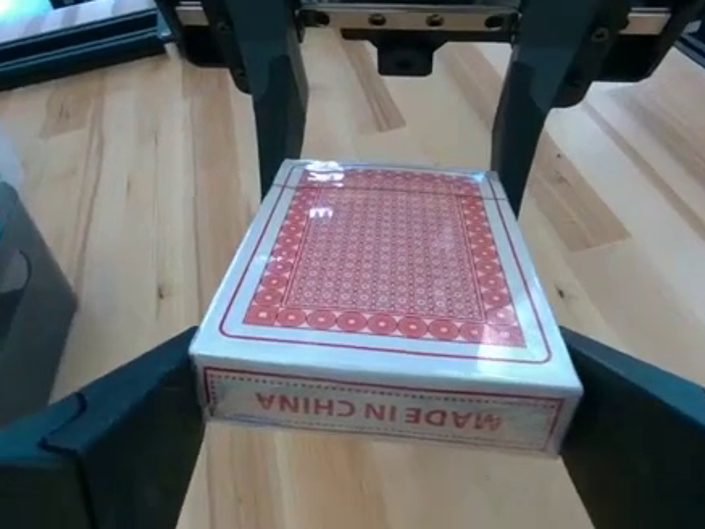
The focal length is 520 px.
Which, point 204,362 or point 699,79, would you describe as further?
point 699,79

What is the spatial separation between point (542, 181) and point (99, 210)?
1.023 feet

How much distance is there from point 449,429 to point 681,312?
0.779ft

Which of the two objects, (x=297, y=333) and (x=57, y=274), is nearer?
(x=297, y=333)

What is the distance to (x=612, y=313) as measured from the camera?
0.276 m

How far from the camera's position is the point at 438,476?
23.3 centimetres

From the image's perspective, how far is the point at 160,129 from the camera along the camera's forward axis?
17.07 inches

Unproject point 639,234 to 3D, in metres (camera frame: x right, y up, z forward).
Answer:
(0.166, 0.017, 0.308)

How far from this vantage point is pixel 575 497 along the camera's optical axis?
222mm

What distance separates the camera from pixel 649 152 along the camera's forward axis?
0.351m

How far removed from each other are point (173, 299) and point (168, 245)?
4.7 centimetres

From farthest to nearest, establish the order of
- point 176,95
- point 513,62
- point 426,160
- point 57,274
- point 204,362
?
point 176,95
point 426,160
point 57,274
point 513,62
point 204,362

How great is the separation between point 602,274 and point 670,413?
24.2 centimetres

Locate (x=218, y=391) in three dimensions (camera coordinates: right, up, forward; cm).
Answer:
(-2.3, -2.2, 9.0)

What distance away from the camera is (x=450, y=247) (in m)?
0.115

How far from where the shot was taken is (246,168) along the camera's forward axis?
1.270 ft

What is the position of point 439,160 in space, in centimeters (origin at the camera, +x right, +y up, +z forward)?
(6.1, 7.3, 36.9)

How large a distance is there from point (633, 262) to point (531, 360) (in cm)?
24.3

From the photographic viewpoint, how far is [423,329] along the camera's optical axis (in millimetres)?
93

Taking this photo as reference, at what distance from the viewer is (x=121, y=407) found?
0.068 meters

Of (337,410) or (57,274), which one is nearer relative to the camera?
(337,410)

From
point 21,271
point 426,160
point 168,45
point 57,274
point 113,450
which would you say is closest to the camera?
point 113,450

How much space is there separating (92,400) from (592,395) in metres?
0.077
